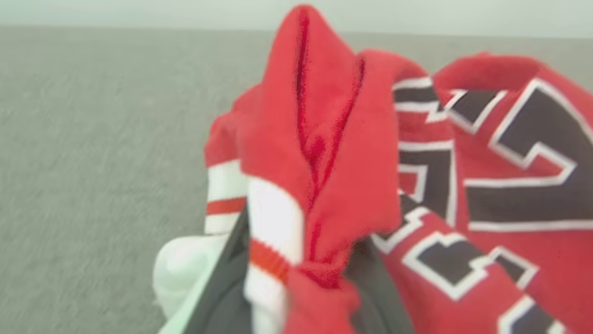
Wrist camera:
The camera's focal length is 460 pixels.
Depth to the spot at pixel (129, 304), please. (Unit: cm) 16.4 centimeters
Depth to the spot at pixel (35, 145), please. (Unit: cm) 22.0 centimeters
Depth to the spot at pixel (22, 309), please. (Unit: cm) 15.9 centimeters
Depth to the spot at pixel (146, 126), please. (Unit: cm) 23.9 centimeters
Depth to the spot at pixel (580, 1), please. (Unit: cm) 55.1 centimeters
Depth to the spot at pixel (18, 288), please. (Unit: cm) 16.4 centimeters
